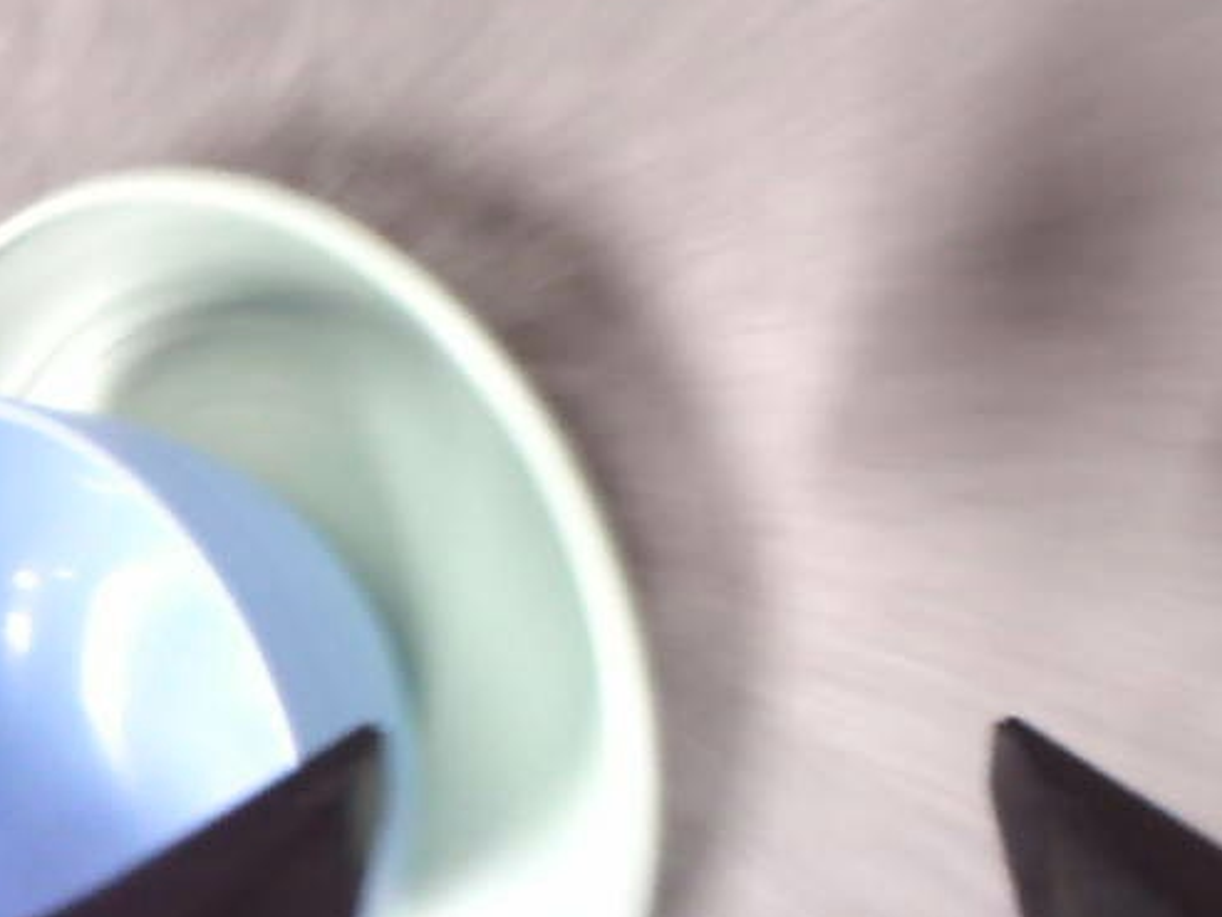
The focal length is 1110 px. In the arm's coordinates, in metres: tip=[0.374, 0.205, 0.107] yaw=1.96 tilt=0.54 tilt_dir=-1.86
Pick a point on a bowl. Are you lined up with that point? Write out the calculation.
Bowl: at (23, 667)
Going straight down, the gripper lands at: (880, 647)
Error right in the image ≈ -0.177 m
Error up in the image ≈ -0.014 m
Image right, in the arm's axes = (cos(yaw), sin(yaw)) = (cos(1.96), sin(1.96)) = (-0.379, 0.925)
Image up, in the arm's axes = (-sin(yaw), cos(yaw)) = (-0.925, -0.379)
Move = error right · image right + error up · image up = -0.177 · (-0.379, 0.925) + (-0.014) · (-0.925, -0.379) = (0.080, -0.158) m
New position = tip + move = (0.374, 0.205) + (0.080, -0.158) = (0.454, 0.047) m
Distance to move = √(0.080² + (-0.158)²) = 0.177 m
Lined up (within 0.02 m)? 0.177 ≥ 0.02, so no
